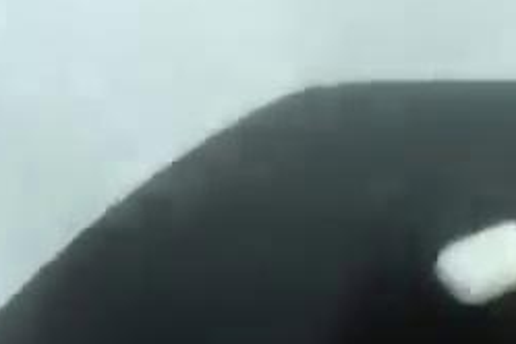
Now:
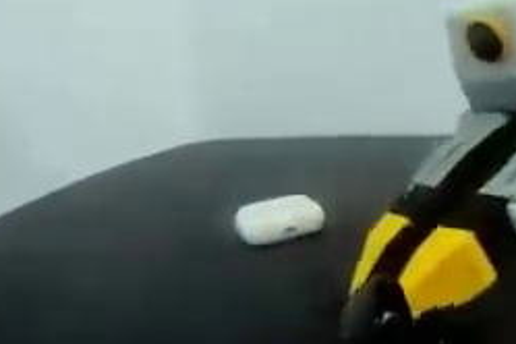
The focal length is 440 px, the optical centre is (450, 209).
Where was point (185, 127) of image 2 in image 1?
[300, 68]
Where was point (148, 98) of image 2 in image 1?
[256, 45]
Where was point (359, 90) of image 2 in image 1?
[504, 27]
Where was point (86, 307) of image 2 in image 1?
out of view
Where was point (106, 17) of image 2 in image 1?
out of view
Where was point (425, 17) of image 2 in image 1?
out of view
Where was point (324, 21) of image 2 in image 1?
out of view
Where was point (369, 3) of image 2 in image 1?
out of view
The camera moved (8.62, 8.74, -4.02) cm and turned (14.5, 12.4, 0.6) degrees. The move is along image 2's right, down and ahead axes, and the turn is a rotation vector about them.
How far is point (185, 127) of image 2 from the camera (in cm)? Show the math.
In image 1: (300, 68)
Lens distortion: too large to triangulate
Estimated depth ≈ 69.2 cm
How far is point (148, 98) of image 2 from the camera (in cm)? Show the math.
In image 1: (256, 45)
Lens distortion: too large to triangulate
Estimated depth ≈ 58.9 cm
